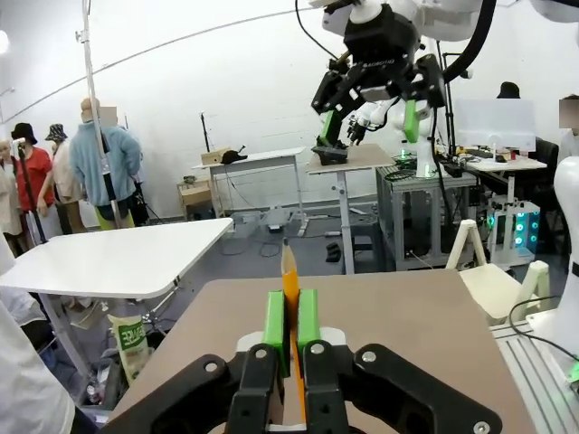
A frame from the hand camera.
depth from camera for pixel (251, 162)
Use m. 3.29
depth from camera for pixel (141, 14)
Use m. 3.60
depth from camera for pixel (254, 357)
Use m. 0.11
